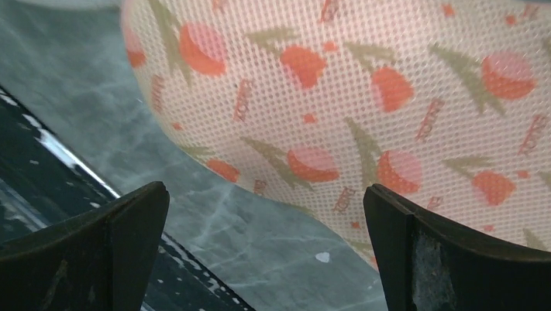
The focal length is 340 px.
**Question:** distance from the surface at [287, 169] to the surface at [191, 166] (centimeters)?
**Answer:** 8.5

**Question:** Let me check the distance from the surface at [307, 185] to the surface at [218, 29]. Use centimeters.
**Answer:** 9.6

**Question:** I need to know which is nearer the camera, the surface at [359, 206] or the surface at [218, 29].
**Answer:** surface at [218, 29]

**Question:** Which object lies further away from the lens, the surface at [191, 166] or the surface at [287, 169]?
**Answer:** surface at [191, 166]

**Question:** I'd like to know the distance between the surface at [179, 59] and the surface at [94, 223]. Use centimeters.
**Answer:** 10.3

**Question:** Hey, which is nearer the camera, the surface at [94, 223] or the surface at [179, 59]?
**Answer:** surface at [94, 223]

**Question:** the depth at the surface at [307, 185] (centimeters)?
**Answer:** 19.1

